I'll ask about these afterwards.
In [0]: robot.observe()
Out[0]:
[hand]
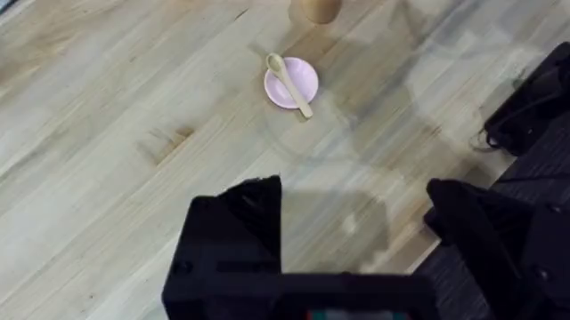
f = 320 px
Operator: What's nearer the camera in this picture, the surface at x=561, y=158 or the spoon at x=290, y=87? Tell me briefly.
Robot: That's the spoon at x=290, y=87.
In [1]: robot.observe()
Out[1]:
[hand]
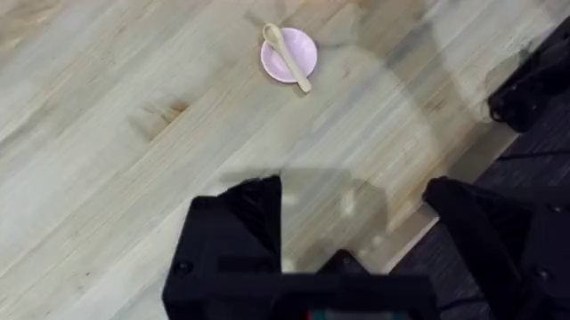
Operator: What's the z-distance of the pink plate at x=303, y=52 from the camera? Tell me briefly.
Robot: I'd estimate 45.9 centimetres.
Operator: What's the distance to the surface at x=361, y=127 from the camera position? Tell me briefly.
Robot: Roughly 46.1 centimetres.
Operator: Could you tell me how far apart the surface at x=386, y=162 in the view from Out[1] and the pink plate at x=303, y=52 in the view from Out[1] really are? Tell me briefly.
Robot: approx 19.6 centimetres
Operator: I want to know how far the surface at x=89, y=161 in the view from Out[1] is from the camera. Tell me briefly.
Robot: I'd say 43.7 centimetres.
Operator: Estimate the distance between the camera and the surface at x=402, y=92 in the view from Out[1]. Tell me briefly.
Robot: 46.8 centimetres or so.
